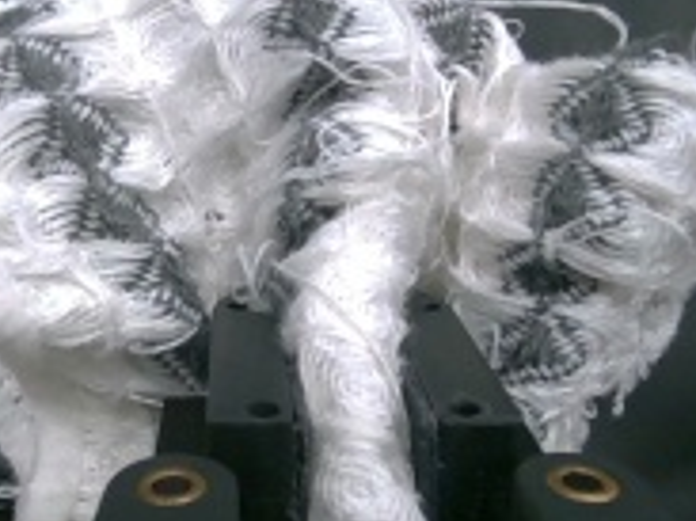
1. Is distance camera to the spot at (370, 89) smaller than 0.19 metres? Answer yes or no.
yes
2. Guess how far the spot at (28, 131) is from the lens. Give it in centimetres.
It's about 9.9 centimetres away.
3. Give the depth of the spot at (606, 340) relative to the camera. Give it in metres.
Depth: 0.116 metres.
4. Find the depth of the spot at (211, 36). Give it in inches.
That's 4.0 inches.
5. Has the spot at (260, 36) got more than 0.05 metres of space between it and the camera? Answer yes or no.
yes
